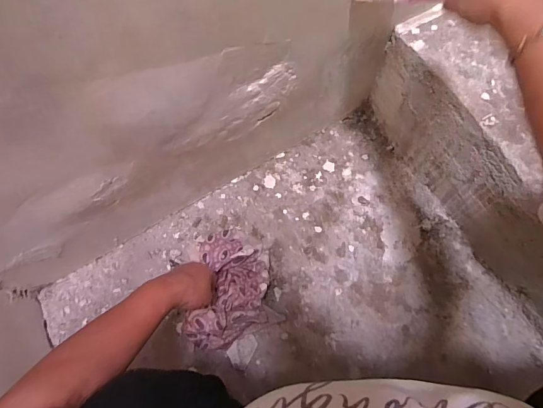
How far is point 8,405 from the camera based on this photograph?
0.294 meters

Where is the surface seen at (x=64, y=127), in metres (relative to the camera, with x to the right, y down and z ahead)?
(-0.221, -0.081, 0.385)

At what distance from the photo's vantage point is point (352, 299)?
652 millimetres

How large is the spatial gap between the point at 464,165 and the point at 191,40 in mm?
447

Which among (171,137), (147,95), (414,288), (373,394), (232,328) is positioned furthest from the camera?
(414,288)

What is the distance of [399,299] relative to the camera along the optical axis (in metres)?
0.653

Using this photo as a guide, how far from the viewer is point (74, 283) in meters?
0.641

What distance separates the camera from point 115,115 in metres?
0.406

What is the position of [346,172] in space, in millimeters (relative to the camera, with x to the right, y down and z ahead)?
(152, -63, 730)

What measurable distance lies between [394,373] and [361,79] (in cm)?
51.6

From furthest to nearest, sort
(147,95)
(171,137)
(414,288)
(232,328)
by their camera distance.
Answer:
1. (414,288)
2. (232,328)
3. (171,137)
4. (147,95)

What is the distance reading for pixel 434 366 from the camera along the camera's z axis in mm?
616

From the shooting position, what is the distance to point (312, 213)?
0.709 meters

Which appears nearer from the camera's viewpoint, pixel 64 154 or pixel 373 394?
pixel 373 394

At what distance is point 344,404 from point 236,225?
0.438m

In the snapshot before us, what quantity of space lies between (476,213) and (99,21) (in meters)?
0.599

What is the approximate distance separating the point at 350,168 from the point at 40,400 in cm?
60.6

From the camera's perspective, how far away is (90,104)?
14.83 inches

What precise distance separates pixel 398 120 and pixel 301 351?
45.4 centimetres

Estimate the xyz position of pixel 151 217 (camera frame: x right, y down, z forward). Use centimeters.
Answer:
(-22.3, 2.5, 66.7)

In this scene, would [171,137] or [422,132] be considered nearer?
[171,137]

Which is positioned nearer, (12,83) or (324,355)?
(12,83)

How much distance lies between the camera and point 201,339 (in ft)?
1.920
